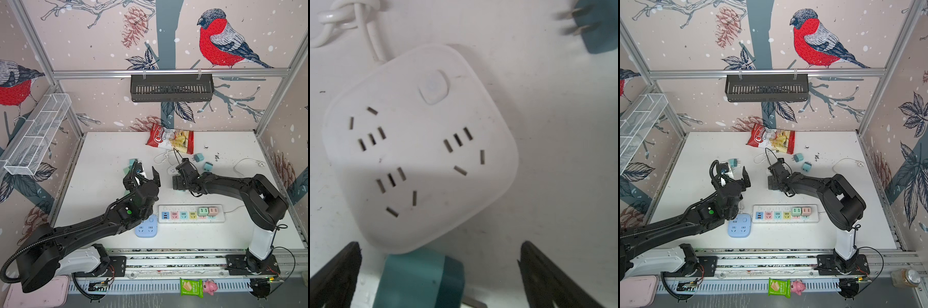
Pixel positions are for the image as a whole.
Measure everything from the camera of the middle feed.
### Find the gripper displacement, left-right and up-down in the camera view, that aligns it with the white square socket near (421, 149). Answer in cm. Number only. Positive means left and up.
[+1, +5]

